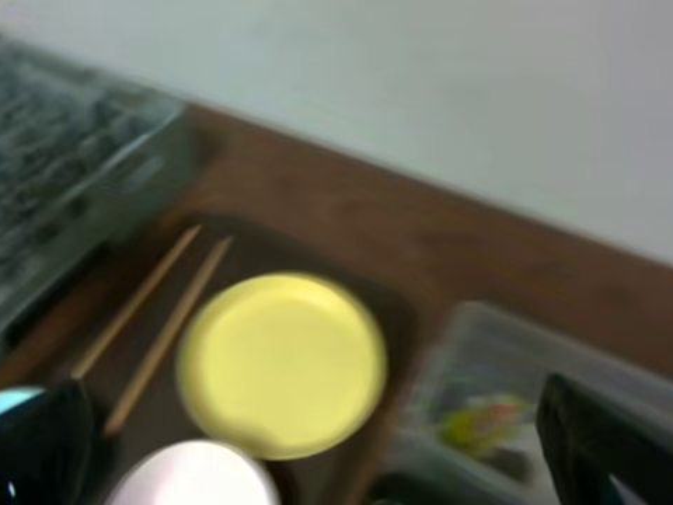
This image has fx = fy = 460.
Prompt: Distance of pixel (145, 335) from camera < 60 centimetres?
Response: Yes.

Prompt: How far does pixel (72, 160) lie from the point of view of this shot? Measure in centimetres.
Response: 56.9 centimetres.

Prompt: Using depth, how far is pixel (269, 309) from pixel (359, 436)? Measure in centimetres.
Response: 15.4 centimetres.

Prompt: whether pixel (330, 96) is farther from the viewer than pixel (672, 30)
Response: Yes.

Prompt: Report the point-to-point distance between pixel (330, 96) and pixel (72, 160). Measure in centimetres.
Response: 35.0 centimetres.

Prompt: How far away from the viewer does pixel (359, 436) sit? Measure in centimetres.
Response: 40.5 centimetres.

